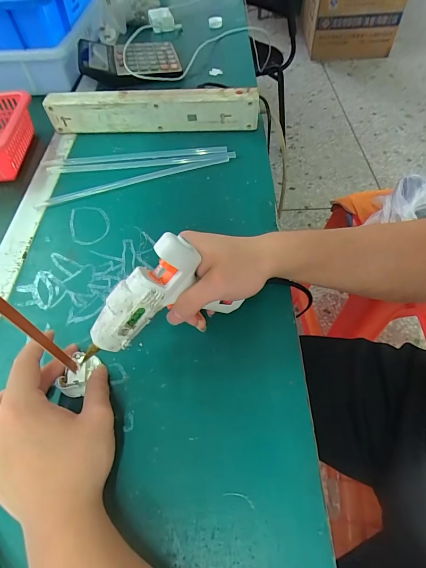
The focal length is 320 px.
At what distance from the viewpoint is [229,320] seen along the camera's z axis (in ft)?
1.028

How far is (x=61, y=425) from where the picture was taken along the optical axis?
0.216m

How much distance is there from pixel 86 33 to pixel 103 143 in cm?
39.8

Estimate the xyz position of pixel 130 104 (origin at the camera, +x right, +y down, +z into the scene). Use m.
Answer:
(-0.125, -0.272, 0.490)

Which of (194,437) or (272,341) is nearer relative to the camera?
(194,437)

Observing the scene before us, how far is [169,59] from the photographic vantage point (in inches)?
24.84

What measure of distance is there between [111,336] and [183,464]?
0.114 m

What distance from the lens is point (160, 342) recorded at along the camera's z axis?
0.305 m

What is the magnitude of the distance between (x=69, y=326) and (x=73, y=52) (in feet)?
1.791

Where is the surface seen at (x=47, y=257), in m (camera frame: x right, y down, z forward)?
(-0.194, -0.031, 0.377)

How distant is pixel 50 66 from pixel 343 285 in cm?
63.6

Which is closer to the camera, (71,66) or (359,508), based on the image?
(359,508)

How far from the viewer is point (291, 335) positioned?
30.8 centimetres

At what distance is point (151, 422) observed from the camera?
10.56 inches

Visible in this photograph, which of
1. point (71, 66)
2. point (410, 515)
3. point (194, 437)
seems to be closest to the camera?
point (194, 437)

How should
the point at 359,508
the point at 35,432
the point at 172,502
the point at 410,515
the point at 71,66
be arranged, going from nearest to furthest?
the point at 35,432 → the point at 172,502 → the point at 410,515 → the point at 359,508 → the point at 71,66

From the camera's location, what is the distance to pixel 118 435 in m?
0.264

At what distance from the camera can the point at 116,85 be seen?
619mm

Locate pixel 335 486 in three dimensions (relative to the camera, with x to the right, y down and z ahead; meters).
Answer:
(0.184, 0.305, 0.485)

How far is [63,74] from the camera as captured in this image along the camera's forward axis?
1.948 feet

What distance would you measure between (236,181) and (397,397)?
0.376m

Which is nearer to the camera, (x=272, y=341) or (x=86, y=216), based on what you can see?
(x=272, y=341)

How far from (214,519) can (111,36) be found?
98.4 cm
